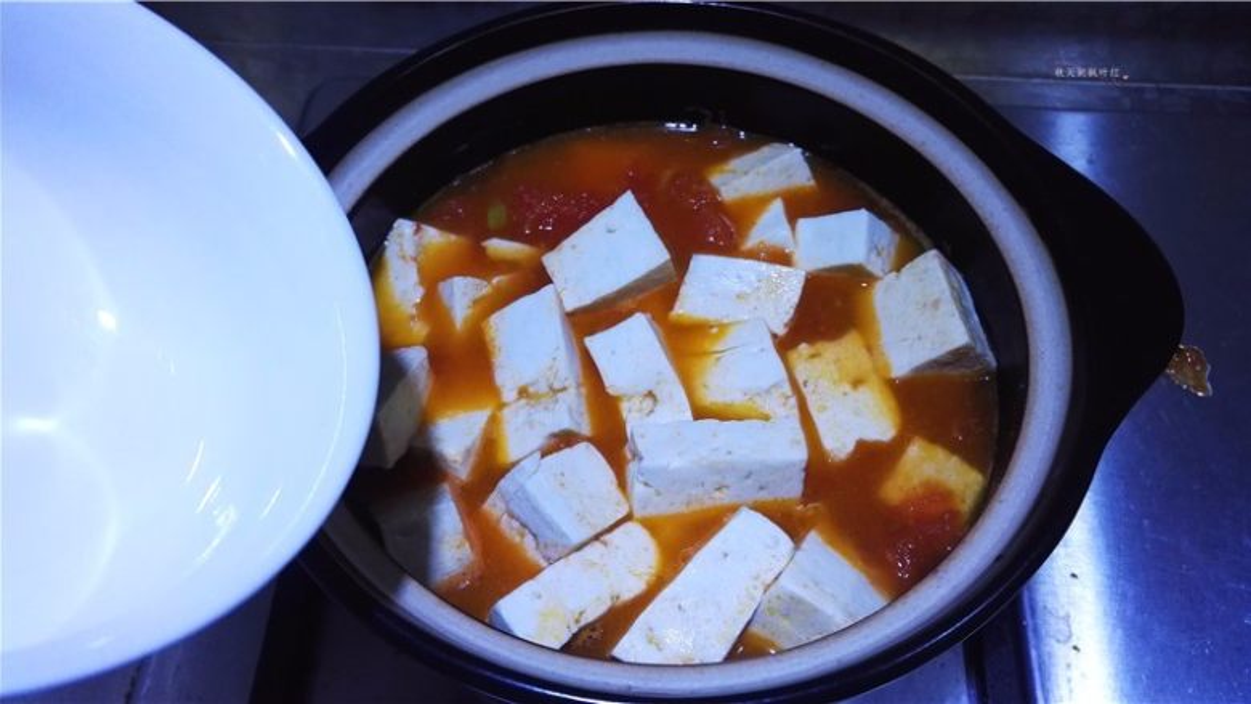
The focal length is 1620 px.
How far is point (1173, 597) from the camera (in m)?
0.454
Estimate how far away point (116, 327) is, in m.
0.358
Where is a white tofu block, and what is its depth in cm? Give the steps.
Position in the image: (714, 464)
Edges: (626, 473), (807, 454)
Size in pixels = sqrt((807 - 626)**2 + (473 - 454)**2) = 182 px
Physical size ~ 4.8 cm
Distance from the camera = focal length * physical size / size in pixels = 1620 * 4.8 / 182 = 42.7 cm
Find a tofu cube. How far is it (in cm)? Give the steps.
Position in the image: (709, 595)
Edges: (642, 663), (778, 528)
Size in pixels = sqrt((778 - 642)**2 + (663 - 528)**2) = 192 px
Physical size ~ 4.9 cm
Distance from the camera = focal length * physical size / size in pixels = 1620 * 4.9 / 192 = 41.3 cm
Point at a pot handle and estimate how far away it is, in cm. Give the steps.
Position in the image: (1107, 292)
Edges: (1027, 138), (1136, 401)
Size in pixels = sqrt((1136 - 1027)**2 + (401 - 138)**2) = 285 px
Physical size ~ 7.1 cm
Distance from the camera = focal length * physical size / size in pixels = 1620 * 7.1 / 285 = 40.4 cm
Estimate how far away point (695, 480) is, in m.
0.429
